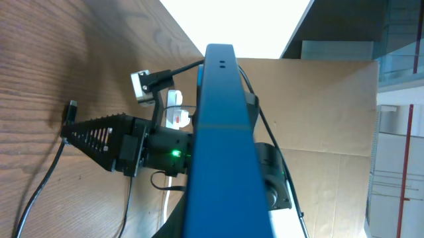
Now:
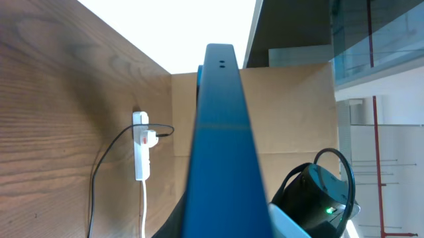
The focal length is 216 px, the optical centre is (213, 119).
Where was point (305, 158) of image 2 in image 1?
[333, 160]
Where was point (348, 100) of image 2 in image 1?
[380, 105]
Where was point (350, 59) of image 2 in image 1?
[390, 62]
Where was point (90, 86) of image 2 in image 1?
[135, 57]
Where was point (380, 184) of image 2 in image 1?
[403, 198]
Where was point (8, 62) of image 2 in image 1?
[70, 21]
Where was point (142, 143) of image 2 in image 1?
[175, 122]
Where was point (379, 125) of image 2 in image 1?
[412, 136]
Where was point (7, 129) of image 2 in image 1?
[63, 88]
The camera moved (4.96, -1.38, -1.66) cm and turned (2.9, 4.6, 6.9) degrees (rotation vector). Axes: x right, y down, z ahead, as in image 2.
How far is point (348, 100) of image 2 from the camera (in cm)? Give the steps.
In image 1: (380, 105)
Lens distortion: small
Without the rotation = (380, 105) rotated by (-2.9, -4.6, -6.9) degrees = (351, 99)
Shift in x = 351 - 348 = 3 px, too small to triangulate
Estimated depth ~ 306.5 cm
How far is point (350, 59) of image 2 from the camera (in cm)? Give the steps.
In image 1: (390, 62)
Lens distortion: small
Without the rotation = (390, 62) rotated by (-2.9, -4.6, -6.9) degrees = (354, 58)
Shift in x = 354 - 350 = 4 px, too small to triangulate
Estimated depth ~ 295.0 cm
